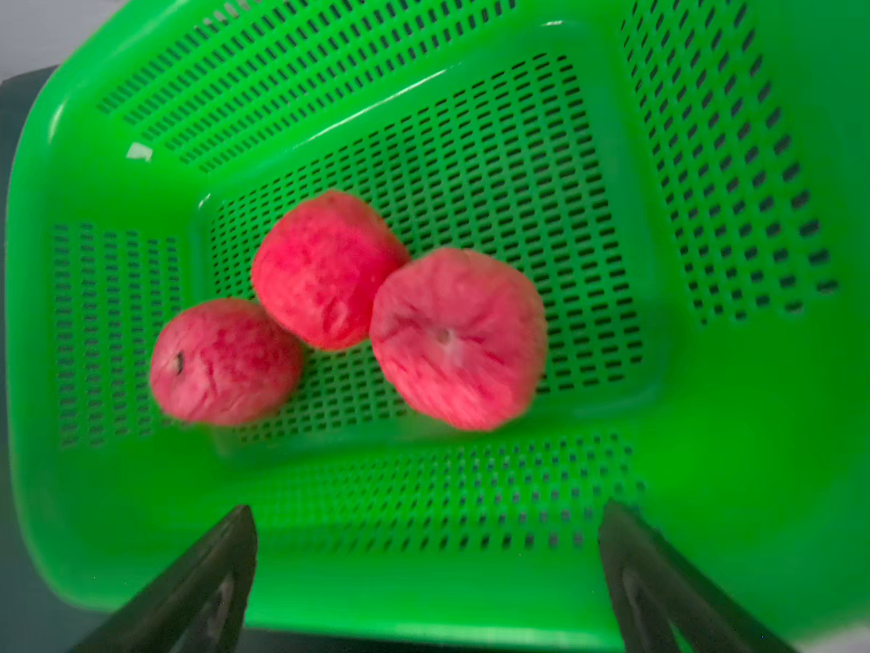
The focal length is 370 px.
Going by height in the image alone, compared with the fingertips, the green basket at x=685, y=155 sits higher.
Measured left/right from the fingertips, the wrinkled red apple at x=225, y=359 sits 3.8 inches left.
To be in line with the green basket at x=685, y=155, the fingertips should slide 4.1 inches right.
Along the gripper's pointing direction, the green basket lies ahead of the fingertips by 3.6 inches.
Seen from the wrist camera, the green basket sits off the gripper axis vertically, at 3.1 inches up.
